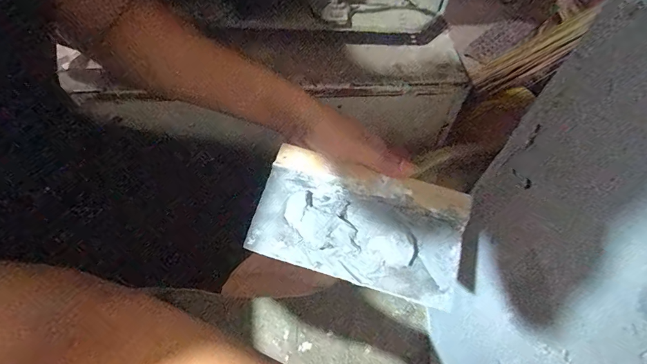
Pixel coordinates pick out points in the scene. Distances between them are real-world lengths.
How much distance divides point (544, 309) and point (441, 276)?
110 mm

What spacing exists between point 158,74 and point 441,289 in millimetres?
371

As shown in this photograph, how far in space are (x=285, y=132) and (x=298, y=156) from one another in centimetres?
4.7

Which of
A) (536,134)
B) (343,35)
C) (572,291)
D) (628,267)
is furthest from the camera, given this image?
(343,35)

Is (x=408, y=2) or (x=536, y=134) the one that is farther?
(x=408, y=2)

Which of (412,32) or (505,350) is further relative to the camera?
(412,32)

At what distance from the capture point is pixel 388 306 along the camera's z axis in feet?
2.256

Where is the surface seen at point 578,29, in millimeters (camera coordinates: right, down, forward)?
(350, -209, 493)

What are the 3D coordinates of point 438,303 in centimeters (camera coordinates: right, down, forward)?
(10.3, 10.9, 32.3)

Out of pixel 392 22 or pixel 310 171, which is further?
pixel 392 22

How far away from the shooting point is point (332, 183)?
364 mm

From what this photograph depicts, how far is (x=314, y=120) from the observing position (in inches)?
15.02

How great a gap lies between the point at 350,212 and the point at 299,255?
0.064 meters

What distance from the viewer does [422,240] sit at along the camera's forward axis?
0.344 m

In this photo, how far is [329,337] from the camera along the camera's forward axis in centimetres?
65.8

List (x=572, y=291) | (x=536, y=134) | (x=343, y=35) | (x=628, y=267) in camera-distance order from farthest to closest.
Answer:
(x=343, y=35) > (x=536, y=134) > (x=572, y=291) > (x=628, y=267)

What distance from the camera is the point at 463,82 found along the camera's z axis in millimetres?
494

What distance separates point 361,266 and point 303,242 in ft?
0.193

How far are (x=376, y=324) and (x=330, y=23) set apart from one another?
1.716 feet

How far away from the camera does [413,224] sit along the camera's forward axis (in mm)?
351

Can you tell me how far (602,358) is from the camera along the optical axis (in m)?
0.274

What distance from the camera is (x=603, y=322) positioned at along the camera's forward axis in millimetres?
278

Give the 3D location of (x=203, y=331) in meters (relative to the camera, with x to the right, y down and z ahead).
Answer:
(-0.110, 0.138, 0.331)
